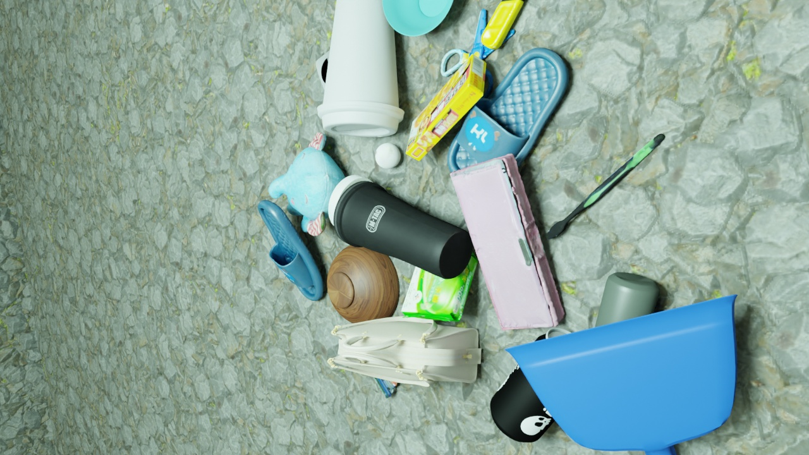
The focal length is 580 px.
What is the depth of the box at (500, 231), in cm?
76.8
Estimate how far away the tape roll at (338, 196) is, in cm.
93.8
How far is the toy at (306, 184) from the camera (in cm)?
101.8
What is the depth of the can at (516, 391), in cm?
75.4
